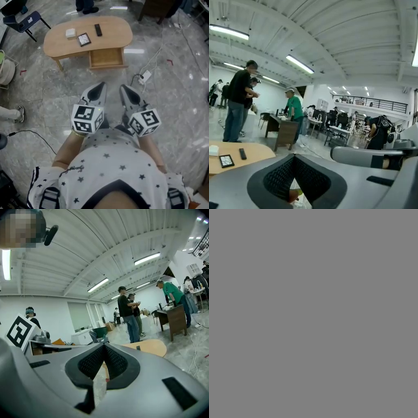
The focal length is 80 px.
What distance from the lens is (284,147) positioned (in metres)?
1.79

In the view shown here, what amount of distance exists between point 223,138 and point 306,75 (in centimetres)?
413.2

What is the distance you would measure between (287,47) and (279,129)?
2534mm

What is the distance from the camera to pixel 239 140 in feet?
4.16

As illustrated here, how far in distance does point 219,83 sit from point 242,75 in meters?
3.99

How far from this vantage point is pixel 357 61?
2.36m

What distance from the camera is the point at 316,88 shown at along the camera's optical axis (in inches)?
174.09

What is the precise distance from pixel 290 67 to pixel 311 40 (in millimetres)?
1912

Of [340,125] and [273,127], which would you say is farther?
[340,125]

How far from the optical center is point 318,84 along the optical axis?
4250mm

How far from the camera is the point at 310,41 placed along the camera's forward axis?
1.80m

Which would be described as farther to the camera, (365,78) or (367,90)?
(367,90)

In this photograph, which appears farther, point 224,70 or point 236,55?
point 224,70

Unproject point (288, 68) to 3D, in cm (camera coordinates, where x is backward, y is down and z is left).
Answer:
(-337.9, -159.8, 104.9)

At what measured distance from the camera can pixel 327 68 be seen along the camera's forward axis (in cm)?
322.3

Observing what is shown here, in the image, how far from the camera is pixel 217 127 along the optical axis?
1180 mm

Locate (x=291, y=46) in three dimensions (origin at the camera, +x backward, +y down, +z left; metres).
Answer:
(-2.280, -1.853, 0.599)

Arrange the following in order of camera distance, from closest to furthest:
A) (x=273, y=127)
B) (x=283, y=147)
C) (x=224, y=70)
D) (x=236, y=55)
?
(x=283, y=147), (x=273, y=127), (x=236, y=55), (x=224, y=70)

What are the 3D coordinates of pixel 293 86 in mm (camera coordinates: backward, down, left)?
(-5479, -1276, 1360)

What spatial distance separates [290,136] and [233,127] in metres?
1.22

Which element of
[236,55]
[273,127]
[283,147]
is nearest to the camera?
[283,147]

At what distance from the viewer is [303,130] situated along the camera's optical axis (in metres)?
3.44

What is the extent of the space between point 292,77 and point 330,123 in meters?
3.40
